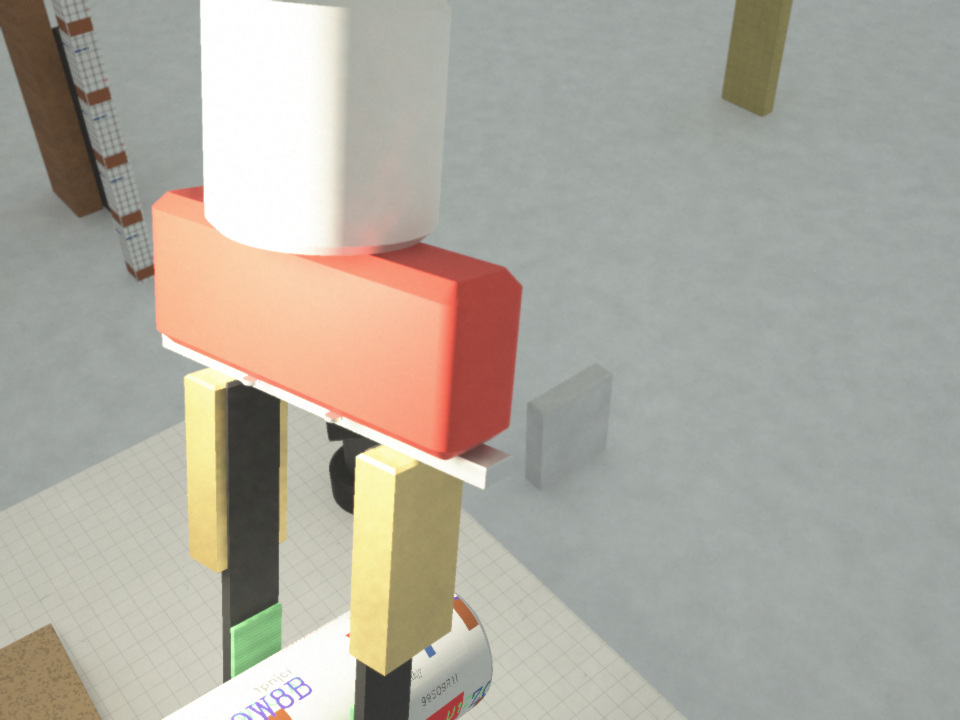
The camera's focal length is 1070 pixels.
Prompt: Estimate how far from the lens the spot at (66, 159) is.
Response: 2.69 metres

Prompt: Report the depth value at the spot at (59, 651).
Response: 0.75 metres

Prompt: I'd like the distance from the camera to the spot at (481, 248).
Response: 2.68 metres

